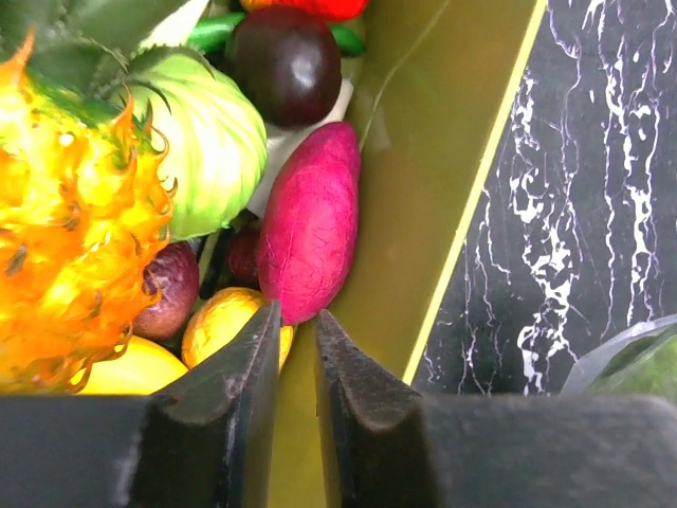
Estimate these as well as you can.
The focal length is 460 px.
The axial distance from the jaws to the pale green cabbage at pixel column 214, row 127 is 0.09 m.
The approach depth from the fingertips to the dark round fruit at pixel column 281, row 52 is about 0.14 m.
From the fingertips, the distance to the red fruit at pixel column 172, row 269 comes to 0.11 m.
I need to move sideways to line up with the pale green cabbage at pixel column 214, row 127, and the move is 0.04 m left.
